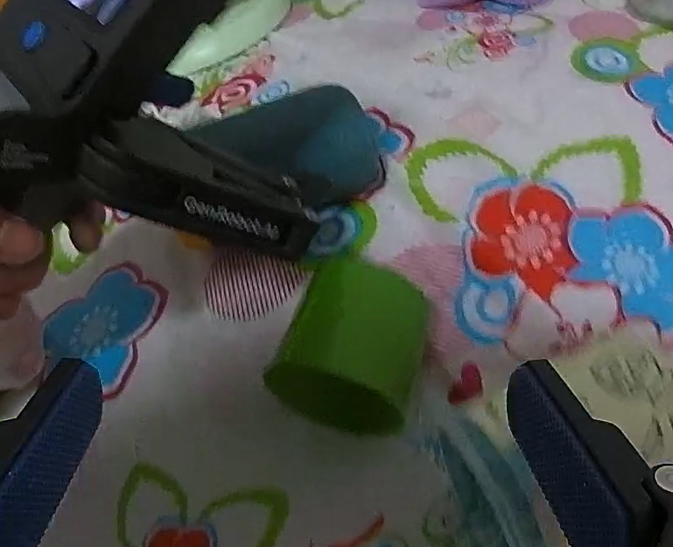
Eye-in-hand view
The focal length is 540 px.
what depth is the green cup at pixel <351, 350> at
(in metres) The picture puts the green cup at pixel <351, 350> at a depth of 0.172 metres.
what depth is pixel <424, 329> at
(in metres) The picture puts pixel <424, 329> at a depth of 0.194 metres.
what depth is the teal cup at pixel <320, 144> at
(in metres) The picture puts the teal cup at pixel <320, 144> at a depth of 0.258 metres.
